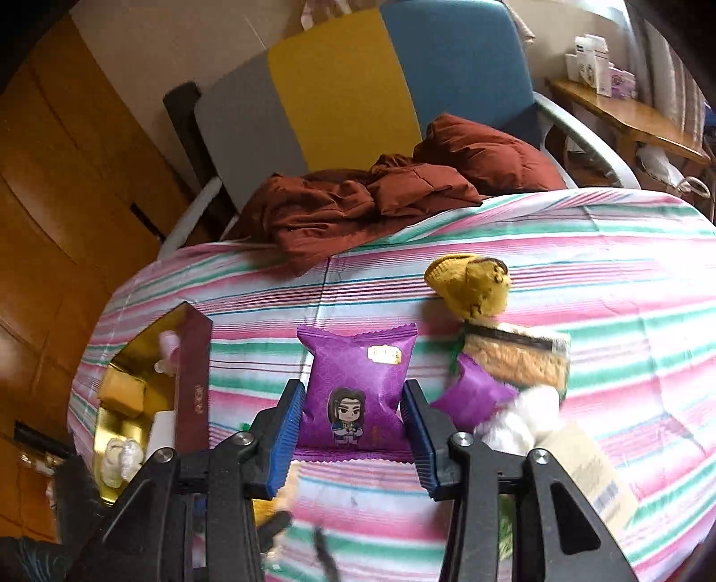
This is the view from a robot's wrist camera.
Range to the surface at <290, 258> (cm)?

Estimated at 31.2 centimetres.

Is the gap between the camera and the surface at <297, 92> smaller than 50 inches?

yes

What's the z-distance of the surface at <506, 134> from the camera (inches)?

The depth is 15.8 inches.

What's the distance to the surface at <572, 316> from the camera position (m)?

0.200 metres or so.

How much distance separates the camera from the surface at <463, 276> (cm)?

Its depth is about 21.3 centimetres.

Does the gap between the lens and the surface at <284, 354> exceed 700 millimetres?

no

